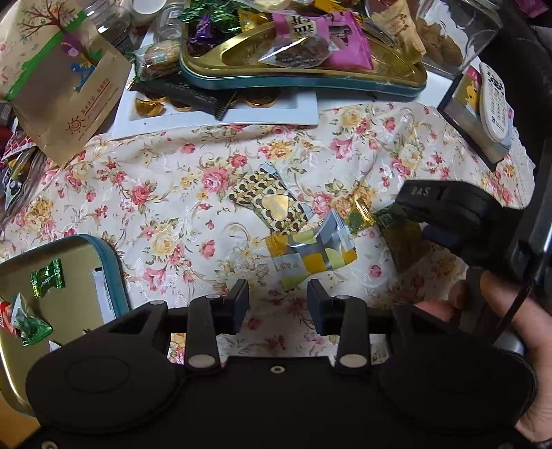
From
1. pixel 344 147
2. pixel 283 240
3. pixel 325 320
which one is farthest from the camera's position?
pixel 344 147

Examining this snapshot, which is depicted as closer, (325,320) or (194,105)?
(325,320)

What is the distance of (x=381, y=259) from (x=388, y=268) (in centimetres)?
1.3

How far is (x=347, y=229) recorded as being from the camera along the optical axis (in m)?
0.229

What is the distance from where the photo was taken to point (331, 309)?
0.338ft

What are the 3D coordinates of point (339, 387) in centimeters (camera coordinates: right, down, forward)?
(1.4, 3.9, 5.1)

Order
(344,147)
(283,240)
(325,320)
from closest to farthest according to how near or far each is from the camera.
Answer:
(325,320)
(283,240)
(344,147)

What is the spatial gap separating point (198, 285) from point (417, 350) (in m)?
0.207

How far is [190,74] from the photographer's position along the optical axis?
0.669 ft

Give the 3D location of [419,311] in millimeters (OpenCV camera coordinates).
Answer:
(54, 33, 84)

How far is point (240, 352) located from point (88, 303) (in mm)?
174

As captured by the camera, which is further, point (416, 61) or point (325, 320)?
point (416, 61)

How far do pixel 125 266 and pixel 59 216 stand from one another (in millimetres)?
119

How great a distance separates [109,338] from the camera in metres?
0.060

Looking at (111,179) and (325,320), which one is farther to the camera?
(111,179)

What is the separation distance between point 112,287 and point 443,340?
0.245 m

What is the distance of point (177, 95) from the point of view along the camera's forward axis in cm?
23.6

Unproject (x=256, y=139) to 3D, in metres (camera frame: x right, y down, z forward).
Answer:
(-0.023, -0.089, 0.258)

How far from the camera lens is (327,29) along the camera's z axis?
21.0 centimetres

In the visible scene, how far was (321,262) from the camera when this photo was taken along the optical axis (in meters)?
0.223

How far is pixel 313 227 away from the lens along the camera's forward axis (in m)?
0.245

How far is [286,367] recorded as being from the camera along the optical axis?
0.196 feet

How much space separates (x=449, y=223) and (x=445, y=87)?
0.322m
